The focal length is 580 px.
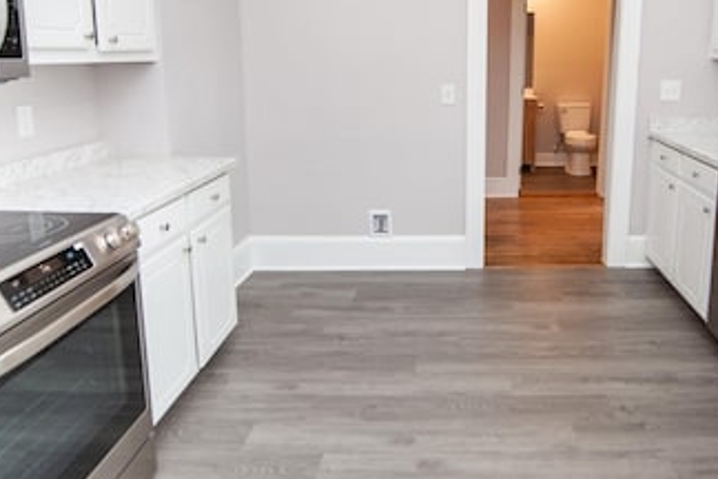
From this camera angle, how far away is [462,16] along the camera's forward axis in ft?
11.5

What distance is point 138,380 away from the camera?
6.94 feet

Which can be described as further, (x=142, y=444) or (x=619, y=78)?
(x=619, y=78)

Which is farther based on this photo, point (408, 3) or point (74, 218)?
point (408, 3)

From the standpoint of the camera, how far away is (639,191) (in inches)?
144

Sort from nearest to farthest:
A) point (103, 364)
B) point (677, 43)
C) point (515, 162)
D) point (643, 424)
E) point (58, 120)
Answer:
point (103, 364)
point (643, 424)
point (58, 120)
point (677, 43)
point (515, 162)

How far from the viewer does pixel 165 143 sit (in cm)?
298

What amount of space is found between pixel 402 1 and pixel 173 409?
8.42 ft

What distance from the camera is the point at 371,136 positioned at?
385 cm

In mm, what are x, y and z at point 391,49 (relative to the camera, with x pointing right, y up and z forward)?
(227, 1246, 3652)

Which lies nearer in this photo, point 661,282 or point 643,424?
point 643,424

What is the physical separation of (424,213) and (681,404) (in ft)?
6.62

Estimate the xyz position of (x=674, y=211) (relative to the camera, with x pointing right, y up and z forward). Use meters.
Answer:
(1.89, 0.16, 3.17)

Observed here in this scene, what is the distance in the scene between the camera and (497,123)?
5.68m

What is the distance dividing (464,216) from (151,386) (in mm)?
2228

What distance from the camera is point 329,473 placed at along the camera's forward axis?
229 centimetres

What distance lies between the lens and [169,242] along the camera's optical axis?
2.43m

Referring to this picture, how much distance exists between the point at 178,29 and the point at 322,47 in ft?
3.26

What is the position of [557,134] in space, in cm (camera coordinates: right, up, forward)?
(270, 142, 732)

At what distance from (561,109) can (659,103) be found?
3775 millimetres

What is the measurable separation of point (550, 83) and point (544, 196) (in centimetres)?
234

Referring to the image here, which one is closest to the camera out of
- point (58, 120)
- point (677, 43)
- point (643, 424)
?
point (643, 424)

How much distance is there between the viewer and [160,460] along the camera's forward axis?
2459 mm
